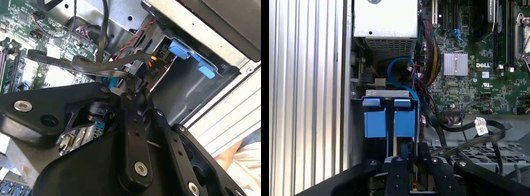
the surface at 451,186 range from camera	7.9 centimetres
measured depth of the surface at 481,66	30.0 centimetres
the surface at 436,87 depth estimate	29.9 centimetres
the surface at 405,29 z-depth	15.5 centimetres
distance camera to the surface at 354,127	17.4 centimetres
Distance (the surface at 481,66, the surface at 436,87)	9.3 centimetres
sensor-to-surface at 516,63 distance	29.9 centimetres
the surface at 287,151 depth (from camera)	31.9 centimetres
